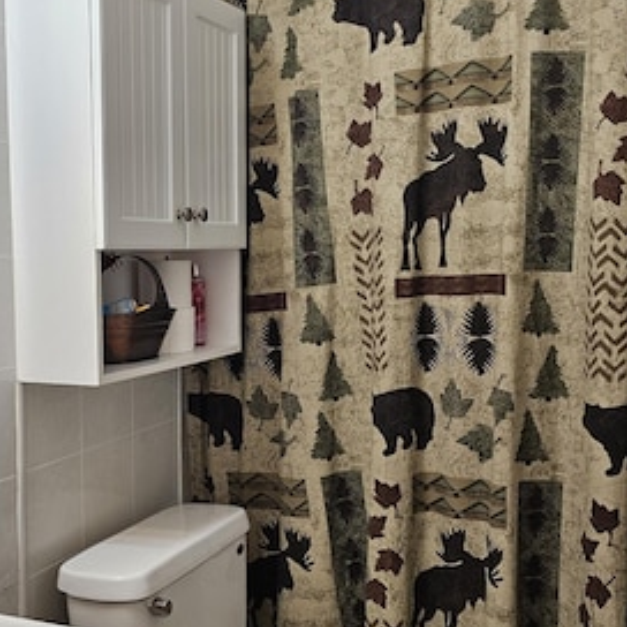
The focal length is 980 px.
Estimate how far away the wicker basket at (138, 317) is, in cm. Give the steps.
Edge pixels: (138, 255), (138, 363)
Physical size ≈ 20.4 cm
Apparent size = 363 − 255 = 108 px
Distance from the camera = focal length × physical size ÷ apparent size = 980 × 20.4 ÷ 108 = 185.1 cm
